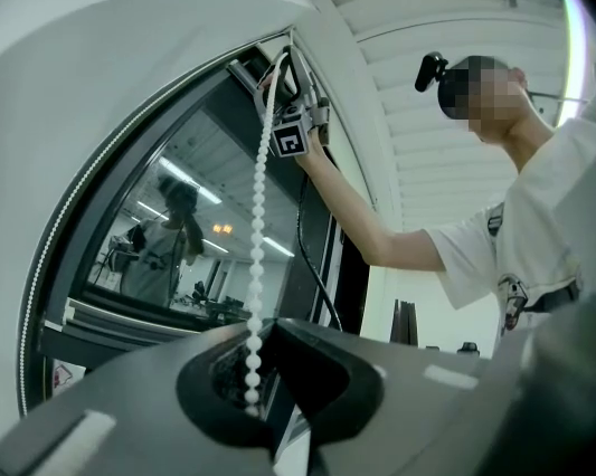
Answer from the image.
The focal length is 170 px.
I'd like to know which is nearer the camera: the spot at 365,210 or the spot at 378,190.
the spot at 365,210
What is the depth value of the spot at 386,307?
~252.6 centimetres
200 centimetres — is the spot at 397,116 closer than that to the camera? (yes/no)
yes
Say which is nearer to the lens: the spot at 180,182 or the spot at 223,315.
the spot at 180,182
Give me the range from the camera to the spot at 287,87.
~24.1 centimetres
